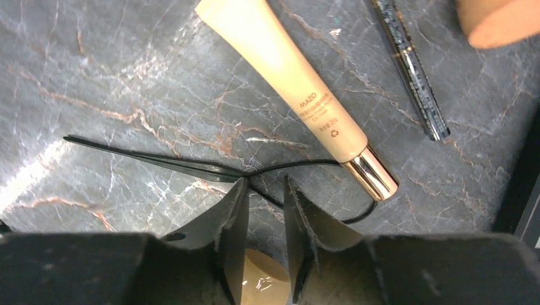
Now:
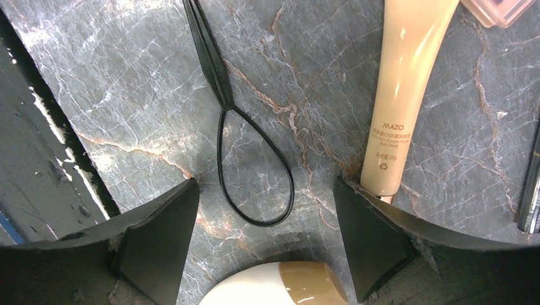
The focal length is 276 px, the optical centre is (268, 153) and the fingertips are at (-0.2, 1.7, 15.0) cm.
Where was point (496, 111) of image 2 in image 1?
[328, 32]
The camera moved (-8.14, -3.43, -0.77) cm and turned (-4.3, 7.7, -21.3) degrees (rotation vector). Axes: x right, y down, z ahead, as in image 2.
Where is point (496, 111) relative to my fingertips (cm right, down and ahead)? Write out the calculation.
In image 1: (328, 32)
Lens distortion: small
Without the rotation = (328, 32) rotated by (4.3, -7.7, 21.3) degrees = (336, 35)
Shift in x = 336 - 496 = -160 px
Pixels from centre = 336 - 268 = 68 px
Depth = (focal length × move right - pixels from centre × move ahead) / shift = (276 × (-8.14) - 68 × (-0.77)) / (-160) = (-2246.64 - (-52.36)) / (-160) = -2194.28 / (-160) = 13.7 cm
Right of the camera = (x - centre x) × depth / focal length = (496 - 268) × 13.7 / 276 = 11.3 cm
Down from the camera = (y - centre y) × depth / focal length = (111 - 153) × 13.7 / 276 = -2.1 cm
Offset = (right, down, depth) - fingertips = (11.3, -2.1, 13.7) - (-0.2, 1.7, 15.0) = (11.5, -3.8, -1.3) cm
Between the fingers? no
